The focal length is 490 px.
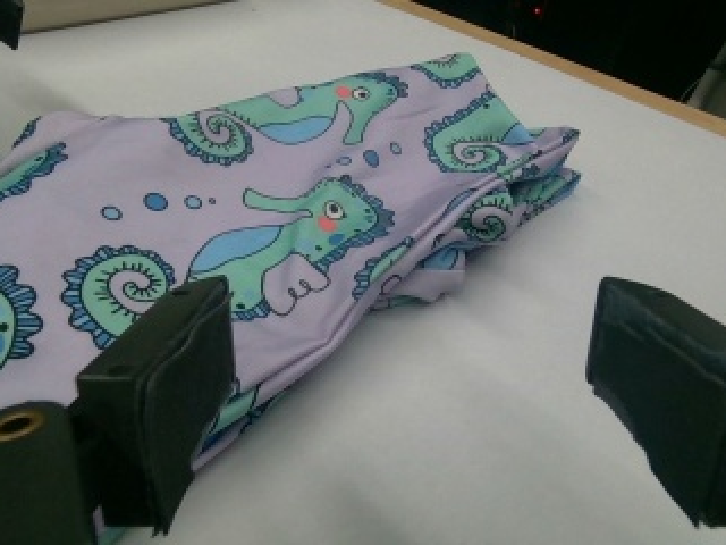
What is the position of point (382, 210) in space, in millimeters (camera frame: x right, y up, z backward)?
(8, 26, -203)

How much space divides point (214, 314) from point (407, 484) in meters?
0.09

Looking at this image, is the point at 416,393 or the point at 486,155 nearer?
the point at 416,393

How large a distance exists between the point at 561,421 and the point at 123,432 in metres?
0.14

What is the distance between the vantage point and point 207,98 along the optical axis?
30.1 centimetres

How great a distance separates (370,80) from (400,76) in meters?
0.02

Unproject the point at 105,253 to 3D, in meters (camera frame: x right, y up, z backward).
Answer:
(-0.082, 0.006, -0.158)

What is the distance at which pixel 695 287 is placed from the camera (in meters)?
0.22

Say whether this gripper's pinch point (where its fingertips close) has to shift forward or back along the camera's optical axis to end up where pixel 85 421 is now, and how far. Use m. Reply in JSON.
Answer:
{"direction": "back", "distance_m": 0.048}

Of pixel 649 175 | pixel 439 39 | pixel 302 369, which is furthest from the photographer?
pixel 439 39

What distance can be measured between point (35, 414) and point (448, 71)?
0.26 metres

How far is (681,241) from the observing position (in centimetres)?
24.6

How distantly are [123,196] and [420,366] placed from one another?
0.395ft

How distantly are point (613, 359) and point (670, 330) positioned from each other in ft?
0.05

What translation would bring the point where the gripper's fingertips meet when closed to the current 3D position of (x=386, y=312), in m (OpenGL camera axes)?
(-0.001, -0.009, -0.078)

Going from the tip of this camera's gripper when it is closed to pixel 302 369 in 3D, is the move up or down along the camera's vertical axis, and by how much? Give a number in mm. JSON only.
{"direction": "down", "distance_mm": 22}

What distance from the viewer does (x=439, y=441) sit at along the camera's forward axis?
6.04 inches

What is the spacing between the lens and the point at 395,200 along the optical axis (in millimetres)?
210

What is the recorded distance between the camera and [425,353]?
17.8 cm

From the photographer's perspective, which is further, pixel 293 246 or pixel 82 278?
pixel 293 246

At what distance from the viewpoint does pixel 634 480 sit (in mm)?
151

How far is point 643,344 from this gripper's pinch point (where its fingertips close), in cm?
4.8

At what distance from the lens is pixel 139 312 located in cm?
14.9

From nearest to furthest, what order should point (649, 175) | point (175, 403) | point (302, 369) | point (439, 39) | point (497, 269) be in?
1. point (175, 403)
2. point (302, 369)
3. point (497, 269)
4. point (649, 175)
5. point (439, 39)

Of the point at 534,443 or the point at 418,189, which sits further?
the point at 418,189

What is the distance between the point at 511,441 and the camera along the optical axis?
0.512 feet

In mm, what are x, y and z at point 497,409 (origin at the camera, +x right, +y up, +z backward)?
(45, -46, -164)
